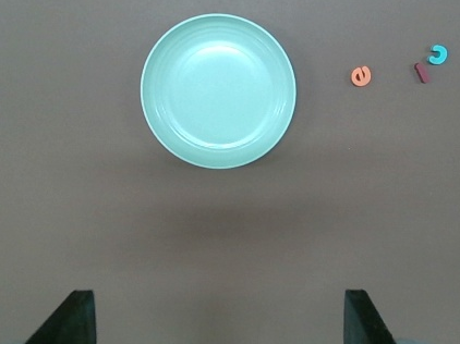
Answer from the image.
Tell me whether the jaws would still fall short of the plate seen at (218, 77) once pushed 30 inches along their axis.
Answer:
No.
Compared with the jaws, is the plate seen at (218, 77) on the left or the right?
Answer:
I'd say left.
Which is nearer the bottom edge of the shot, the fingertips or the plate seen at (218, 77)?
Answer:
The fingertips are nearer the bottom of the shot than the plate seen at (218, 77).
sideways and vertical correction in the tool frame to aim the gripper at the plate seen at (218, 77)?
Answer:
Move the gripper 1.1 inches left and 4.3 inches up.
